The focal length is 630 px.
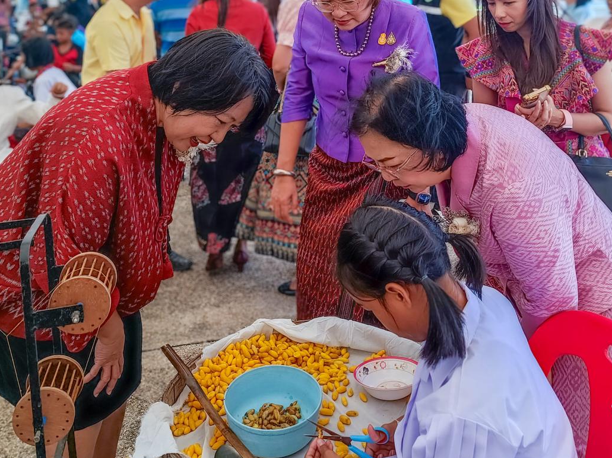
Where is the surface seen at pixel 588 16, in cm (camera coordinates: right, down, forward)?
(223, -168, 491)

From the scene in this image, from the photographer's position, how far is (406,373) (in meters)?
1.78

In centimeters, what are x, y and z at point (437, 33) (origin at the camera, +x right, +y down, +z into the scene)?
(76, -113, 361)

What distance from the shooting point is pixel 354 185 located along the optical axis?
2.23 meters

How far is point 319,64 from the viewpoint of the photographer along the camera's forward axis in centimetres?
219

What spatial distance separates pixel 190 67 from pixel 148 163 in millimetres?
264

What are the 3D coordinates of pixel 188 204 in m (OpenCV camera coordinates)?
(-0.94, -0.19, 5.04)

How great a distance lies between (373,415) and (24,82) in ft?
18.0

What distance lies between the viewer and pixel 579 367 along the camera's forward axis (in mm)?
1637

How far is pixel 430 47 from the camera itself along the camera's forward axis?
2.11 m

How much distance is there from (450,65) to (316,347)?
244 cm

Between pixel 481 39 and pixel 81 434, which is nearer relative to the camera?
pixel 81 434

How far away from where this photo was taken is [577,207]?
1544 mm

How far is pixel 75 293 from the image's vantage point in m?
1.07

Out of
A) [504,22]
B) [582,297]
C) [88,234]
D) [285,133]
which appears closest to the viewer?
[88,234]

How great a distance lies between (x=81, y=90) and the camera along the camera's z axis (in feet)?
4.58

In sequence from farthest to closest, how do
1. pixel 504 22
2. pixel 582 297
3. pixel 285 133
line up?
pixel 285 133, pixel 504 22, pixel 582 297

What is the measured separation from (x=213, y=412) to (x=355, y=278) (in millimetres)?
515

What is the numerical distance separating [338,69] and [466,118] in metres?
0.72

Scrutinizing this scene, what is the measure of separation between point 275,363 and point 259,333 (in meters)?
0.13

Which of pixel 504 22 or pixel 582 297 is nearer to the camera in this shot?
pixel 582 297

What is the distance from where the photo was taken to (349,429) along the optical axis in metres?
1.64
